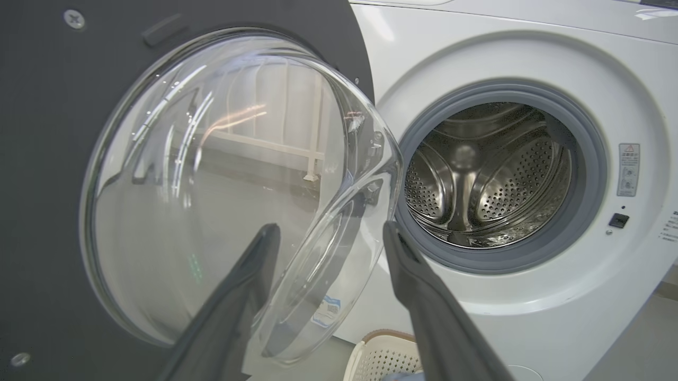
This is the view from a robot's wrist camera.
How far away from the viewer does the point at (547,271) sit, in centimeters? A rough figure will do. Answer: Roughly 43cm.
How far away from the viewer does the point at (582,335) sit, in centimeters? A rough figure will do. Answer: Roughly 42cm.
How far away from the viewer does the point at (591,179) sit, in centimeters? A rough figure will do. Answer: Roughly 37cm.
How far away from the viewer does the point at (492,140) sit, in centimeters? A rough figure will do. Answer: Roughly 63cm.
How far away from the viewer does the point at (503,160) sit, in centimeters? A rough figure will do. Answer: Roughly 65cm.
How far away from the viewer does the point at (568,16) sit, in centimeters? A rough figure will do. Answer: Roughly 31cm.
